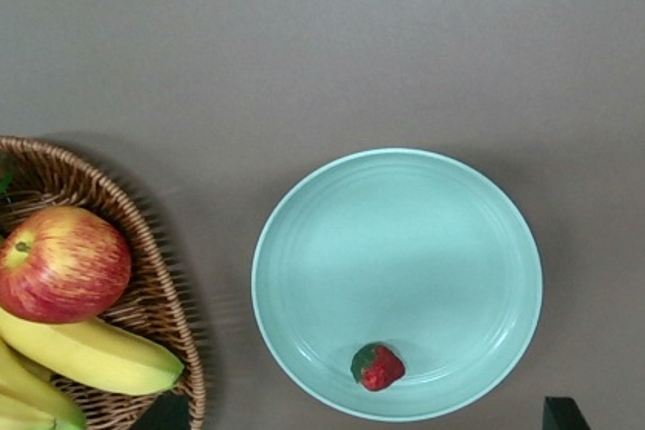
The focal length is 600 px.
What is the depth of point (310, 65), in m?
0.401
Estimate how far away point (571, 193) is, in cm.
41.8
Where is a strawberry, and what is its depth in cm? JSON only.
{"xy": [375, 366], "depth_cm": 41.3}
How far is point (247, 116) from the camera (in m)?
0.408
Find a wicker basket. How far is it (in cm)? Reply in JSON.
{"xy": [53, 176], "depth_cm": 39.7}
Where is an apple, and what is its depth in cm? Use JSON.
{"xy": [59, 270], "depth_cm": 35.1}
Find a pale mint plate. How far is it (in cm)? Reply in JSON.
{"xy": [395, 247], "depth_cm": 42.2}
